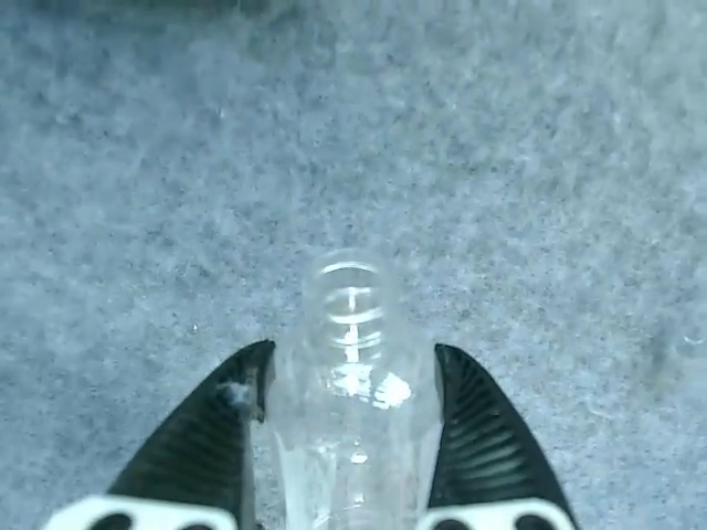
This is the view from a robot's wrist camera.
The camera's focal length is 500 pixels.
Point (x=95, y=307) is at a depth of 17 cm.
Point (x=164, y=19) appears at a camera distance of 15 cm.
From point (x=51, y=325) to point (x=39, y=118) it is 7 cm.
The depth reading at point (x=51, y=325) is 18 cm.
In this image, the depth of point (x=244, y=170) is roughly 16 cm.
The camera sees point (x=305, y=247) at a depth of 17 cm.
